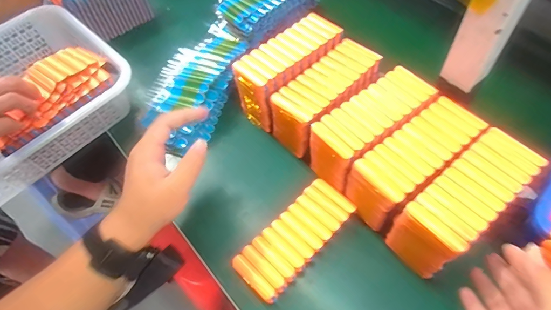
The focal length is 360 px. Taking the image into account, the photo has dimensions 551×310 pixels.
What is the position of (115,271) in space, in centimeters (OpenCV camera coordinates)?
(-16.9, 12.3, 38.8)

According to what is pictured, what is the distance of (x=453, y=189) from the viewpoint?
0.361 m

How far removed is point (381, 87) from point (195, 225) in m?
0.309

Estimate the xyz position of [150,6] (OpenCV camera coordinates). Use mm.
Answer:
(-244, -292, 722)

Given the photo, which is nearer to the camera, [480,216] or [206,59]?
[480,216]

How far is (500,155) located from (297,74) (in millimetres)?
263

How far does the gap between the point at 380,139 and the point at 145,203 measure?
10.37 inches

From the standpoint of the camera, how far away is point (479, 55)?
0.389 metres

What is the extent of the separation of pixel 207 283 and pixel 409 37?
29.88 inches

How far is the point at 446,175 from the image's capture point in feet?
1.217

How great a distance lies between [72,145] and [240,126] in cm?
24.2

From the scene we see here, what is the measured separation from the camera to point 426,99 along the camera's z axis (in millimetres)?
433

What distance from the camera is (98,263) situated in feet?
1.230

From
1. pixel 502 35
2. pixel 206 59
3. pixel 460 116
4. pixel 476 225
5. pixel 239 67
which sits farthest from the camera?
pixel 206 59

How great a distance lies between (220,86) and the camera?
55.6cm

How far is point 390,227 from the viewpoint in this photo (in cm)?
41.3

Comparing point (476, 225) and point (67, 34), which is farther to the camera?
point (67, 34)

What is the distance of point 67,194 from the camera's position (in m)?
1.025

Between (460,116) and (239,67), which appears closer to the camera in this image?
(460,116)

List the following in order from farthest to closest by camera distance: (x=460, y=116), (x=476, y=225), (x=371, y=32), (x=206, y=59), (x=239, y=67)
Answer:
(x=371, y=32) → (x=206, y=59) → (x=239, y=67) → (x=460, y=116) → (x=476, y=225)

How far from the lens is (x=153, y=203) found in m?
0.381

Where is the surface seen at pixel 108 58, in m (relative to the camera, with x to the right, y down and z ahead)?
(-0.236, -0.136, 0.523)

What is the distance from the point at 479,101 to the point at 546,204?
489 millimetres
